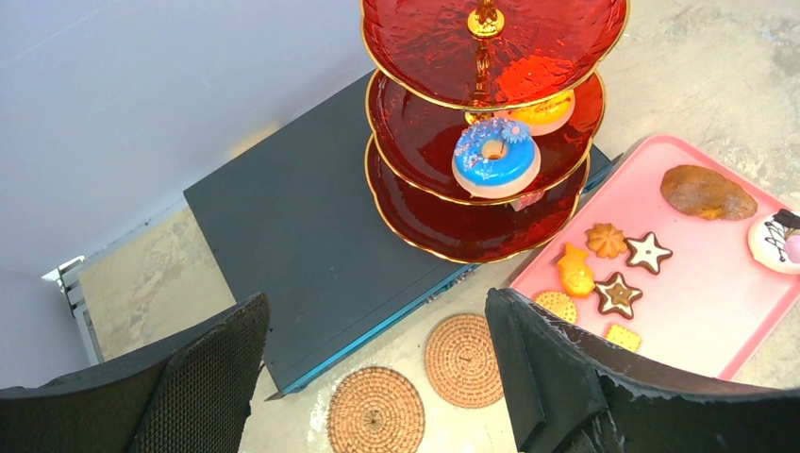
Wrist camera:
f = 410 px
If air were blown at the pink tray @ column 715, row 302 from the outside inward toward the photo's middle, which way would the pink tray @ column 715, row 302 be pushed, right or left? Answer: left
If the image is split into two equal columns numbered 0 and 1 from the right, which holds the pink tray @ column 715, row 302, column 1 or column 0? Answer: column 0
